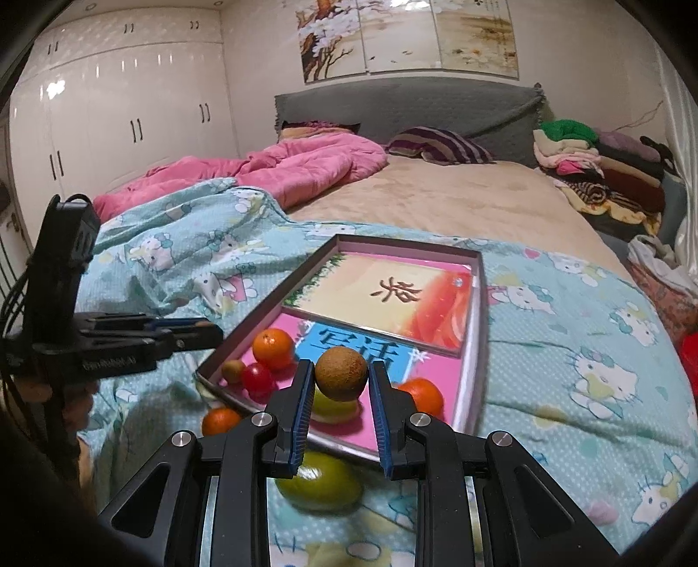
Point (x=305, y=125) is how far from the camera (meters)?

1.874

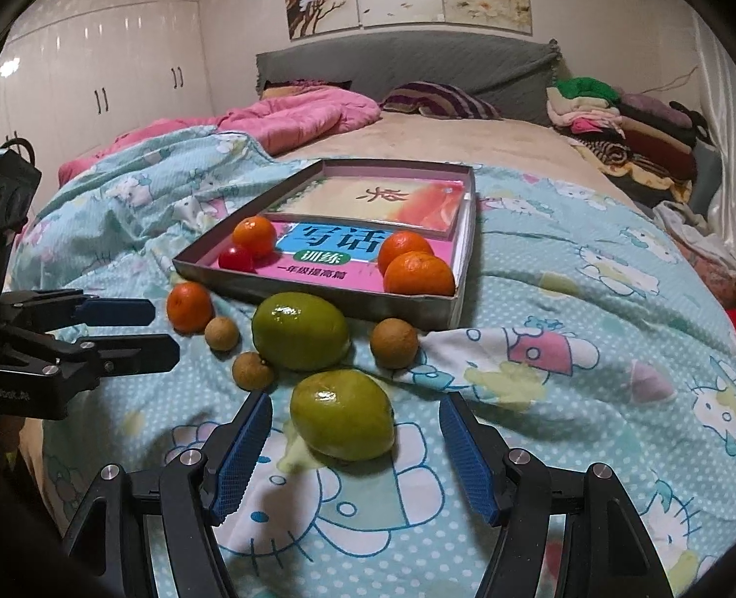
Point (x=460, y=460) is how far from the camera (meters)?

0.087

